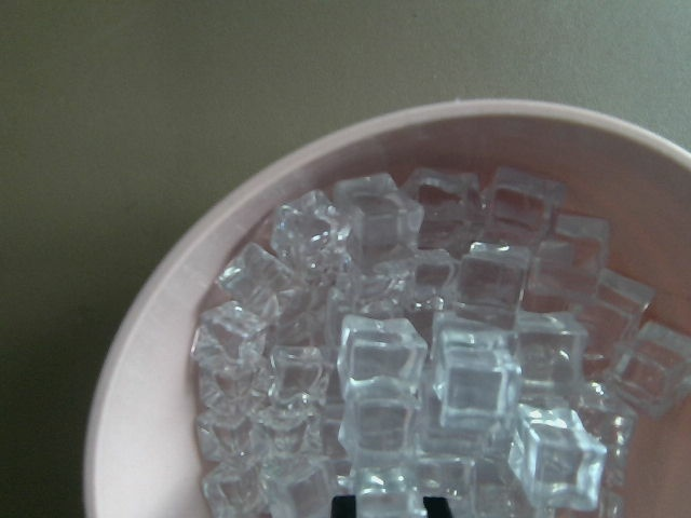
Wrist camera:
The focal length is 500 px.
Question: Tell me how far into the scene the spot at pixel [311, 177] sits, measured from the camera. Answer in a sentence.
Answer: Along the camera's viewing axis, the spot at pixel [311, 177] is 0.141 metres out.

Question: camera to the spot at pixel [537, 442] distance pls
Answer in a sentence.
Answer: The spot at pixel [537, 442] has a depth from the camera of 0.149 metres.

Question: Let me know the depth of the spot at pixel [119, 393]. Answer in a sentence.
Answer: From the viewpoint of this photo, the spot at pixel [119, 393] is 0.124 metres away.

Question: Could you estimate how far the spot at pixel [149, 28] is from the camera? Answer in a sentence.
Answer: In camera coordinates, the spot at pixel [149, 28] has a depth of 0.194 metres.

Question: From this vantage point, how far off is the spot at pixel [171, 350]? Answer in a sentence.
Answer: Relative to the camera, the spot at pixel [171, 350] sits at a depth of 0.155 metres.

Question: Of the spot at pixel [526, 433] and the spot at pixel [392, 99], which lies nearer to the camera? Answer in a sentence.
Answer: Between the spot at pixel [526, 433] and the spot at pixel [392, 99], the one more in the foreground is the spot at pixel [526, 433].

